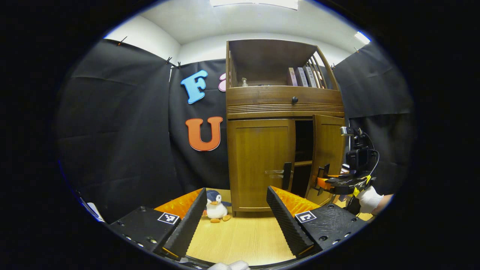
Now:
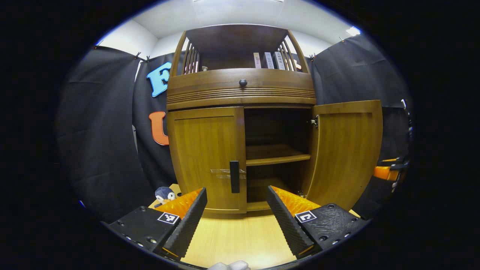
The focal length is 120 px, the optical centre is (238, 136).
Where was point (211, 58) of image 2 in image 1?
[247, 70]
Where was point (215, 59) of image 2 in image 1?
[251, 71]
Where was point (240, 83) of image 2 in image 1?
[293, 99]
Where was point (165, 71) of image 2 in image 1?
[200, 79]
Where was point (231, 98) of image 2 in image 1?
[285, 111]
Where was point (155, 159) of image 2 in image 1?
[189, 163]
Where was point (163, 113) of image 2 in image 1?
[201, 120]
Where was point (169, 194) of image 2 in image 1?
[217, 196]
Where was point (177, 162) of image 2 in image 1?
[235, 166]
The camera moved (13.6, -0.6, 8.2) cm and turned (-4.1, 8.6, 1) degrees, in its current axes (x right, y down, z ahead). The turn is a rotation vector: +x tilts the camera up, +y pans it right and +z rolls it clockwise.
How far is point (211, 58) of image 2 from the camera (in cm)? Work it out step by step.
Same point in image 1: (247, 70)
Lens distortion: too large to triangulate
Estimated depth ~ 64.2 cm
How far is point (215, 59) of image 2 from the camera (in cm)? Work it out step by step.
Same point in image 1: (251, 71)
Lens distortion: too large to triangulate
Estimated depth ~ 64.6 cm
